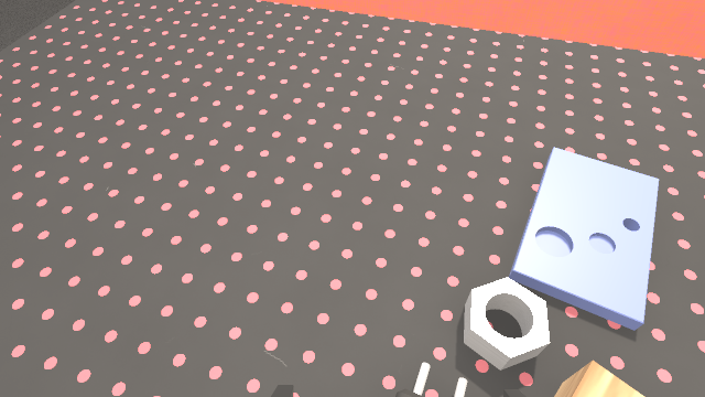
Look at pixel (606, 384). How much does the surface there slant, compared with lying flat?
0°
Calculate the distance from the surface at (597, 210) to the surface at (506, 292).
10 cm
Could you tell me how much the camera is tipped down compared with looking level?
52°
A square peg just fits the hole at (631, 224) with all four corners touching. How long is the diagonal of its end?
1 cm
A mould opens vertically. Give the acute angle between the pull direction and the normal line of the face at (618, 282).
0°
